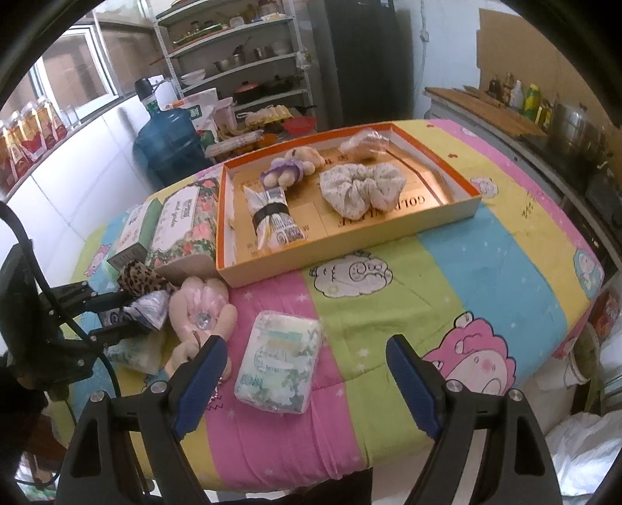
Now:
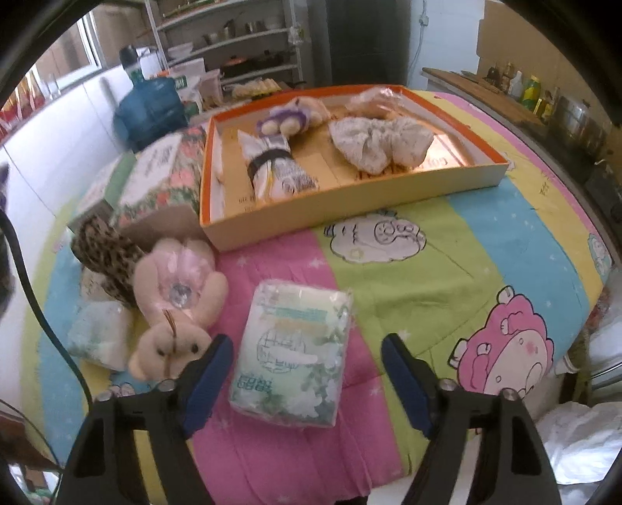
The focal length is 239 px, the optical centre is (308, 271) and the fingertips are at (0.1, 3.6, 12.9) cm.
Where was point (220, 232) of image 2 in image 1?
[232, 274]
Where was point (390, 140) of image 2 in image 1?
[368, 189]
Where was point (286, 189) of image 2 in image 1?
[280, 240]
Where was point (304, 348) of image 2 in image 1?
[285, 358]
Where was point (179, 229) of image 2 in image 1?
[201, 270]
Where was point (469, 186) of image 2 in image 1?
[441, 222]
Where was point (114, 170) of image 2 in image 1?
[145, 216]
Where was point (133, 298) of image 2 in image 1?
[168, 321]
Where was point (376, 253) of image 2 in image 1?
[349, 288]
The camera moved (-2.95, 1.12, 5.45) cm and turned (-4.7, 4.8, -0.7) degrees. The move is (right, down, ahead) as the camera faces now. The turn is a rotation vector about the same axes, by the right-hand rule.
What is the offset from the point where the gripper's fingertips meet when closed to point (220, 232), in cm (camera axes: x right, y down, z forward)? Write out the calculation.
In image 1: (232, 274)
Lens distortion: too large to triangulate
Estimated depth: about 15.6 cm
Right of the camera: about -6.1 cm
Down from the camera: about -2.7 cm
Offset = (right, down, depth) - fingertips = (-6.1, -2.7, 15.6) - (0.1, 3.6, 12.9) = (-6.2, -6.3, 2.7) cm
Between the fingers? no
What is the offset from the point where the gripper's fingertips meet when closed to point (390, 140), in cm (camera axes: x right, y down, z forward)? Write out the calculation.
In image 1: (368, 189)
Lens distortion: too large to triangulate
Estimated depth: about 18.5 cm
Right of the camera: about 7.5 cm
Down from the camera: about -11.9 cm
Offset = (right, down, depth) - fingertips = (7.5, -11.9, 18.5) - (0.1, 3.6, 12.9) = (7.4, -15.5, 5.6) cm
Between the fingers? no
